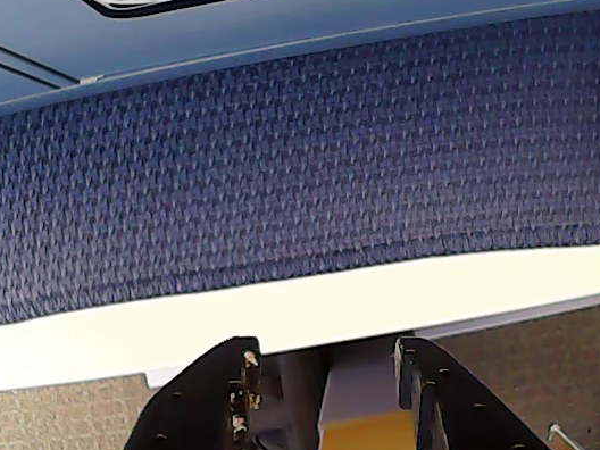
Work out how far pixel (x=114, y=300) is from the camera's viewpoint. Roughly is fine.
0.37m, roughly.

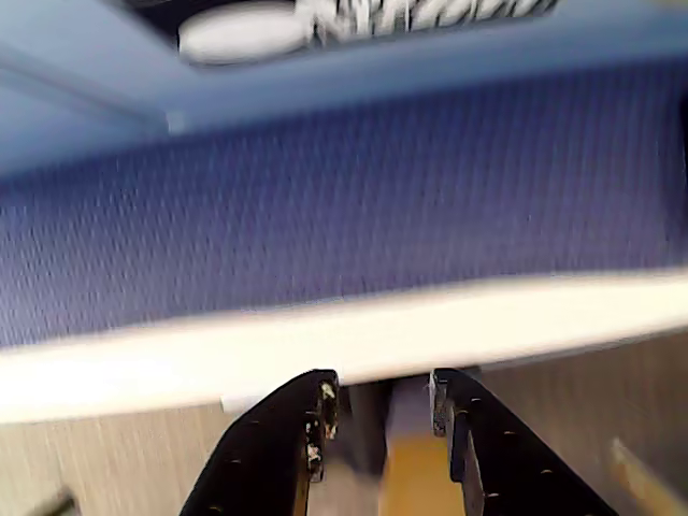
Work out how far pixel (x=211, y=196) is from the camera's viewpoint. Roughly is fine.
0.35m, roughly.

